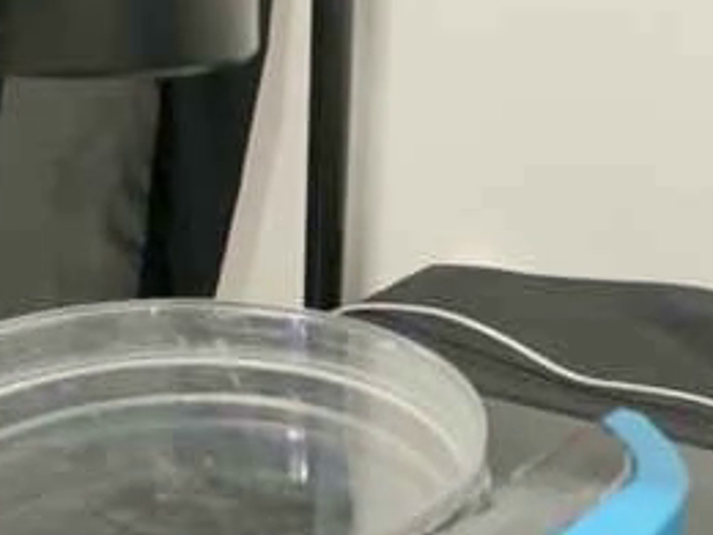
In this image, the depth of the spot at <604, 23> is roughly 665mm.
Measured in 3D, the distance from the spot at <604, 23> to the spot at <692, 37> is 50mm.
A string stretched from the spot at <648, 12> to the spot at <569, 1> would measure 46mm.
